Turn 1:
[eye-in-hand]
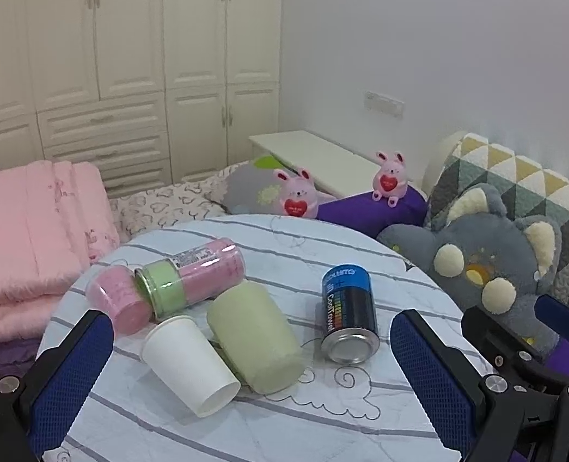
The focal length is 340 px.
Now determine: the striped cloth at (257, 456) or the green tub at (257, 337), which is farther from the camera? It would be the green tub.
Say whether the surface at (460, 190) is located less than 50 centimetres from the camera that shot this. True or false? false
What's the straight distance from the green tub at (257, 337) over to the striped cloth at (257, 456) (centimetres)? Close to 11.8 centimetres.
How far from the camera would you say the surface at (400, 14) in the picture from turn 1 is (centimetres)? It's roughly 116.4 centimetres from the lens.
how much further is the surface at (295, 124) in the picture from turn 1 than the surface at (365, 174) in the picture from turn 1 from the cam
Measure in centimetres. That's about 62.5 centimetres.
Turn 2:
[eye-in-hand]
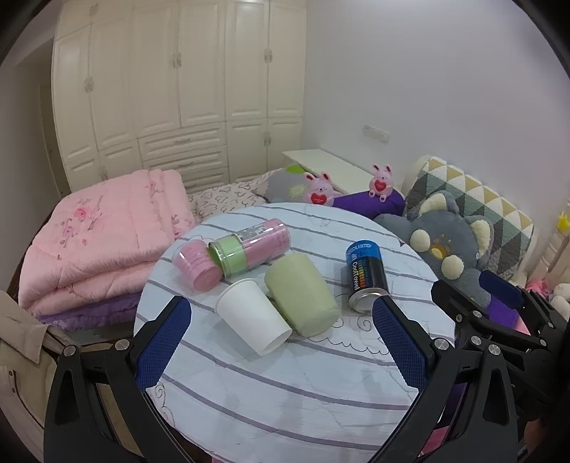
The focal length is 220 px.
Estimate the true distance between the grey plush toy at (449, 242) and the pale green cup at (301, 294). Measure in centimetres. Roughly 71.5 centimetres in a straight line.
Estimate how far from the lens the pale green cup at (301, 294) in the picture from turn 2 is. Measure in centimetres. Depth: 27.4 centimetres.
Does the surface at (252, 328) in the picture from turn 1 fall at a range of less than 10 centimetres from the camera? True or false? false
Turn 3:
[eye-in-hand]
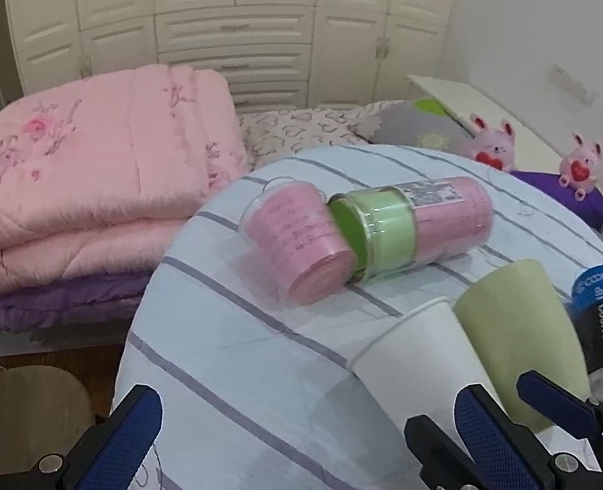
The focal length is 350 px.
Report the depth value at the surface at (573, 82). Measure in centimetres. Approximately 96.2 centimetres.
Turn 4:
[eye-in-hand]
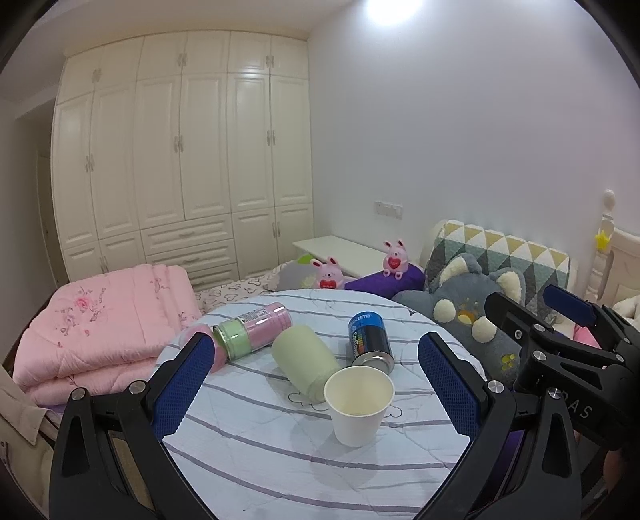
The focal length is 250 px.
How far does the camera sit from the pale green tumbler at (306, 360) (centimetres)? About 30.8 centimetres.
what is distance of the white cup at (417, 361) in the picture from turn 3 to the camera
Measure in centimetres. Somewhere near 16.0 centimetres.
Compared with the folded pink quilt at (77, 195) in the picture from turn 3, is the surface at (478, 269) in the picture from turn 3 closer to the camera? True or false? true
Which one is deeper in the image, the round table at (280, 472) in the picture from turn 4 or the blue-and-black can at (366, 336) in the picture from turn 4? I think the blue-and-black can.
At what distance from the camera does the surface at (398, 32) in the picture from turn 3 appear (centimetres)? 164.8 centimetres.
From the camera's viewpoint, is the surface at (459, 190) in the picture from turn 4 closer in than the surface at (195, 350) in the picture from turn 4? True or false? false
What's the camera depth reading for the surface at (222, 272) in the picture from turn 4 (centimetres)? Looks like 200.9 centimetres.
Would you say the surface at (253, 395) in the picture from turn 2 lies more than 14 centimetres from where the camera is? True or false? true
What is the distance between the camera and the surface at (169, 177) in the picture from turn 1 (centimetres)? The camera is 202.6 centimetres from the surface at (169, 177) in the picture from turn 1.
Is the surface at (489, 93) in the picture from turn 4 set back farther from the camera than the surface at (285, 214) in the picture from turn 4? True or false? false
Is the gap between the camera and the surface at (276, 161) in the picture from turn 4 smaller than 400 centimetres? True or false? true
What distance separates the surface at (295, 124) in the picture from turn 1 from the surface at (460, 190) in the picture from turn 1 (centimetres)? Somewhere around 135.6 centimetres.
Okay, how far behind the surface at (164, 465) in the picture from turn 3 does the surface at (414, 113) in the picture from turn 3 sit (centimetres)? The surface at (414, 113) in the picture from turn 3 sits 101.5 centimetres further back.
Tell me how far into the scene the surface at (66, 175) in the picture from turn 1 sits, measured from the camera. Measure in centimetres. The camera is 118.5 centimetres from the surface at (66, 175) in the picture from turn 1.
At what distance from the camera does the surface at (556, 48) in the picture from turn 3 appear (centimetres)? 99.3 centimetres from the camera.
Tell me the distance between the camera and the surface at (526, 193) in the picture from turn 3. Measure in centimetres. I'd say 39.4 centimetres.
